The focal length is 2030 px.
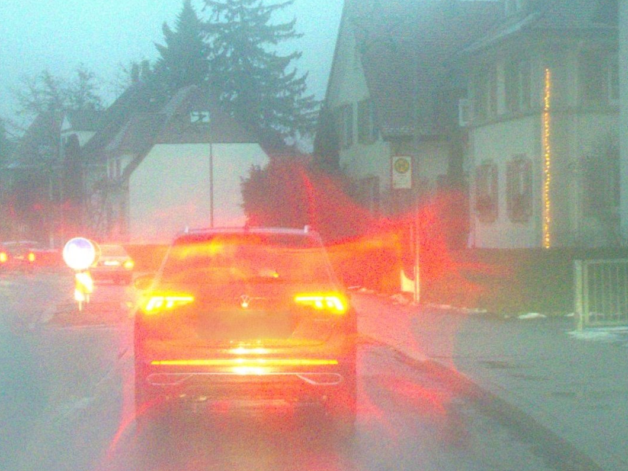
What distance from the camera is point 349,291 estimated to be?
15.6 metres

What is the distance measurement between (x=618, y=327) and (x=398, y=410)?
15562 mm

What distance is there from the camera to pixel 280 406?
15438mm

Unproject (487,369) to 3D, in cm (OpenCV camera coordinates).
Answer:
(189, 146, 2204)

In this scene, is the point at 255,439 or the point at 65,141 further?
the point at 65,141

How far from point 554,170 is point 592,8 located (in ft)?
13.9

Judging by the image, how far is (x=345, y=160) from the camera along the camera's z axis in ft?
247

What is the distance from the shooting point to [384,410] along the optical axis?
15410 mm

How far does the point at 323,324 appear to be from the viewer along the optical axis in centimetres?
1552

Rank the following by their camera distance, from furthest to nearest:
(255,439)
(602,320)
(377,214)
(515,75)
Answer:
(377,214)
(515,75)
(602,320)
(255,439)

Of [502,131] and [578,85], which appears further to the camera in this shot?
[502,131]

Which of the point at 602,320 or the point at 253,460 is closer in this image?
the point at 253,460

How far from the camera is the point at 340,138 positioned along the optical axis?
75.2 meters

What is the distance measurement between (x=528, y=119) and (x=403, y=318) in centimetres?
4013

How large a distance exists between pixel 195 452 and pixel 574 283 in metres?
19.9

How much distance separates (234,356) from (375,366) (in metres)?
1.08

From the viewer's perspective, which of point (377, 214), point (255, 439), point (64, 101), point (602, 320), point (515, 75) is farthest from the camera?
point (377, 214)

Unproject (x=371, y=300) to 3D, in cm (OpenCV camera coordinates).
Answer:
(44, 50, 1555)

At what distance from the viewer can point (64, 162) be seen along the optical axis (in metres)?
38.9

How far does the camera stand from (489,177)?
5988 centimetres

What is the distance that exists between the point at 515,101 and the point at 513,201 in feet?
9.15

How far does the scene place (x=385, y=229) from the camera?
68.5 m

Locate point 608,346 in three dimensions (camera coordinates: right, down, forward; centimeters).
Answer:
(380, 142, 2605)
